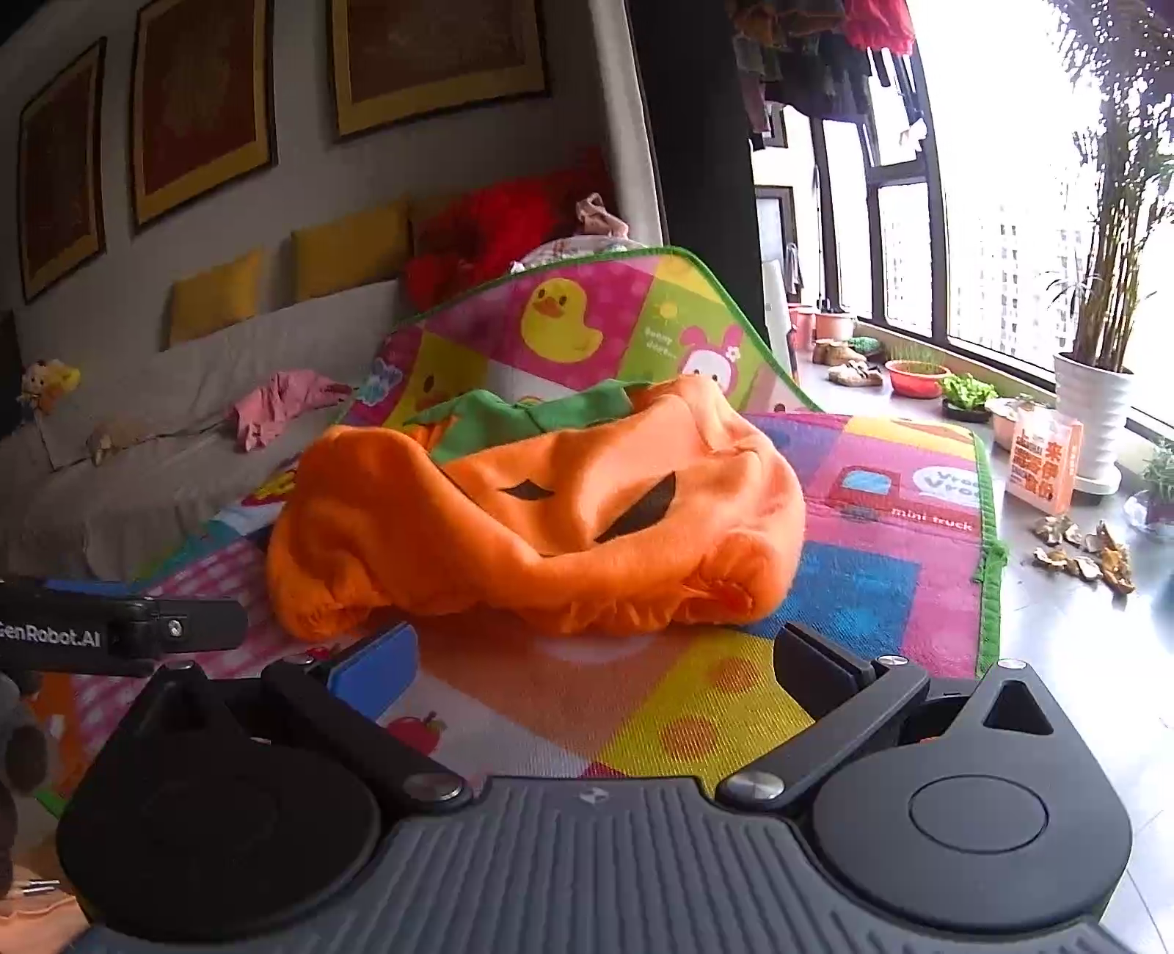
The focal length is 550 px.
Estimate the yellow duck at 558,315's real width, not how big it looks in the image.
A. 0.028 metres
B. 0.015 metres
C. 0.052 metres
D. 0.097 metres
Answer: D.
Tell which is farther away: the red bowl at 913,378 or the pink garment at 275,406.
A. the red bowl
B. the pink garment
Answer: A.
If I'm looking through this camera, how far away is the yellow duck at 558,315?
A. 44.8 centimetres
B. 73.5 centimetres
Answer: B.
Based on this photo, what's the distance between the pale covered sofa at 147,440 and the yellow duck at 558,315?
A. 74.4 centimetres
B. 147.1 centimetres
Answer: B.
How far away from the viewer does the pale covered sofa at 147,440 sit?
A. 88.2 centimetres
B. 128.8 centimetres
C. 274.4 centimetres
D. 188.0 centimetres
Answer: B.
